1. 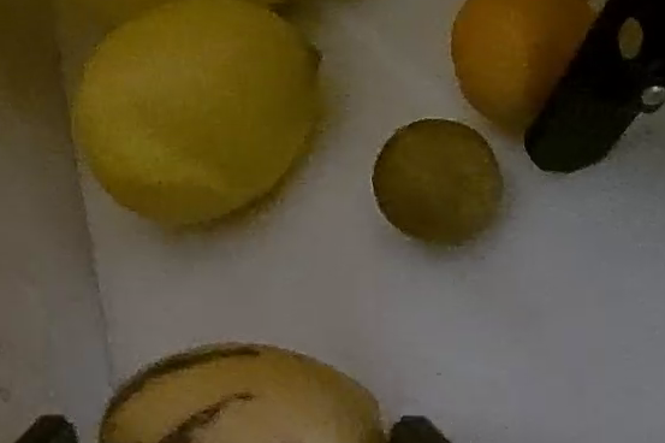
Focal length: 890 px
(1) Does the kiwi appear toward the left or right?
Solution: right
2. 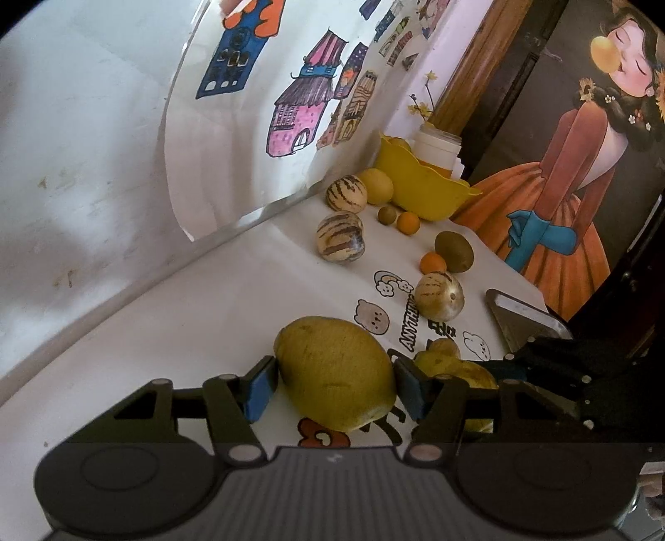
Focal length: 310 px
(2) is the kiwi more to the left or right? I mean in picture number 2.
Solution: right
